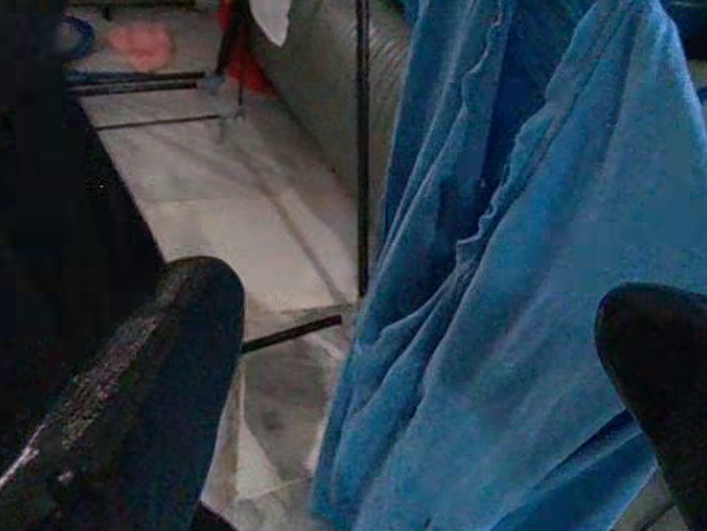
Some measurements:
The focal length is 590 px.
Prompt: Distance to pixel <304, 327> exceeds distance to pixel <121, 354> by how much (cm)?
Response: 89.3 cm

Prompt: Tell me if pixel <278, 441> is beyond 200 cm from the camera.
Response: no

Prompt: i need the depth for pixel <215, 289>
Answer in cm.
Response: 9.0 cm

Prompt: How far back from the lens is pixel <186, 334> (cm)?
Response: 7.8 cm

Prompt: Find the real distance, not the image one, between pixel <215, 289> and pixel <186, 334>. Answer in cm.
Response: 1.3 cm

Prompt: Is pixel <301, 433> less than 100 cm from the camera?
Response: yes

